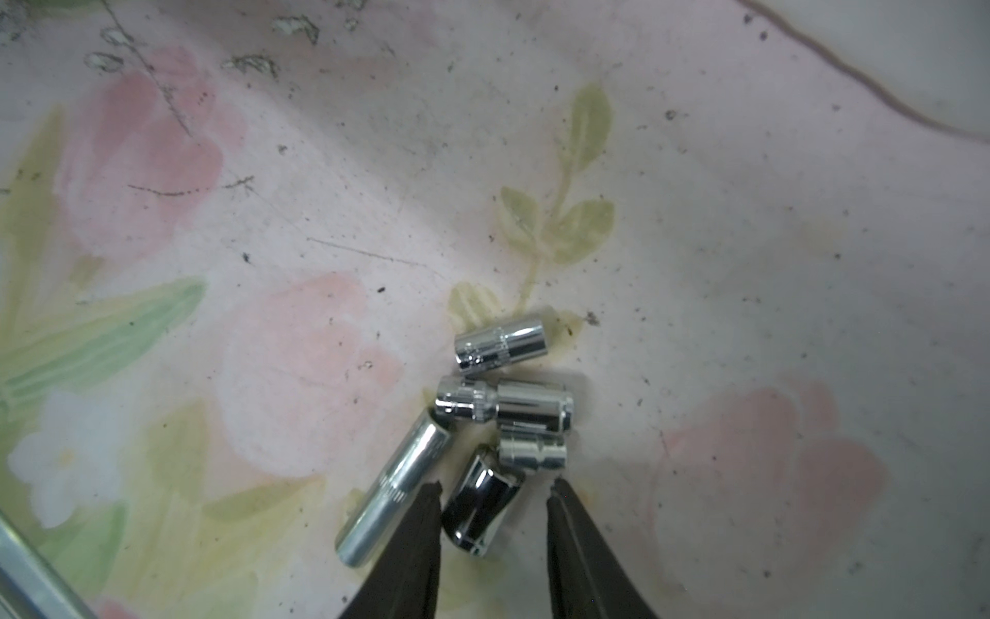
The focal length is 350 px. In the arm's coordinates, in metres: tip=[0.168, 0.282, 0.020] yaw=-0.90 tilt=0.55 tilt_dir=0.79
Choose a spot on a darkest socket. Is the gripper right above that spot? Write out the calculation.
Darkest socket: pixel (478, 509)
Where the gripper would land: (492, 502)
Error right in the image: about -0.003 m
Error up in the image: about 0.000 m
Image right, in the arm's axes = (cos(yaw), sin(yaw)) = (cos(-0.90), sin(-0.90)) = (0.622, -0.783)
Image up, in the arm's axes = (-sin(yaw), cos(yaw)) = (0.783, 0.622)
Move = error right * image right + error up * image up = -0.003 * (0.622, -0.783) + 0.000 * (0.783, 0.622) = (-0.002, 0.002) m
Target = tip + move = (0.168, 0.282) + (-0.002, 0.002) = (0.166, 0.284) m
Length of the move = sqrt((-0.002)^2 + 0.002^2) = 0.003 m
Lined up (within 0.02 m)? 0.003 < 0.02, so yes
